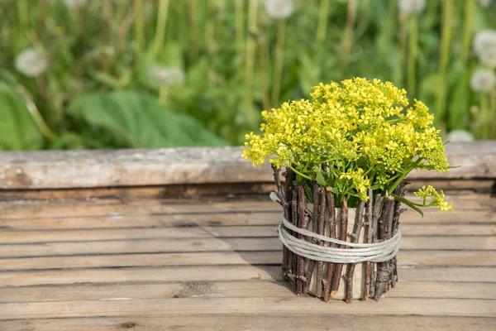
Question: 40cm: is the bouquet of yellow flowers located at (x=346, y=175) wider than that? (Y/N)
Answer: N

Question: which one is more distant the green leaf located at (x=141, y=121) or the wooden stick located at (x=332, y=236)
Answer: the green leaf

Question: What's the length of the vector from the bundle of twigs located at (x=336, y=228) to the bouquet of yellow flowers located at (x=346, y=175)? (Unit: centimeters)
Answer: 5.2cm

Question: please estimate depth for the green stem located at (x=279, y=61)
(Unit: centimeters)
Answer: 153.0cm

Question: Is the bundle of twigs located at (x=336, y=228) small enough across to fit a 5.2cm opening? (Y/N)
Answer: N

